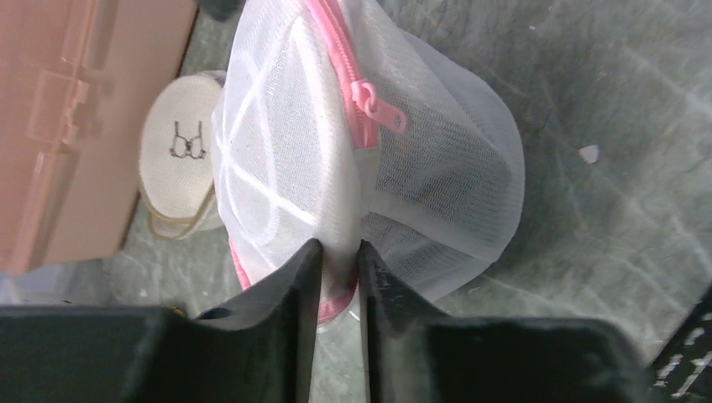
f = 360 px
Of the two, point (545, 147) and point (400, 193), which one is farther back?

point (545, 147)

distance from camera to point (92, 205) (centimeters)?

43cm

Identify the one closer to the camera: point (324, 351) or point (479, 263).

point (479, 263)

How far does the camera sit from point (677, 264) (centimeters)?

17cm

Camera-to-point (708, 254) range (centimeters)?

17cm

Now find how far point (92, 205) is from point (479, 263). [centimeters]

45cm

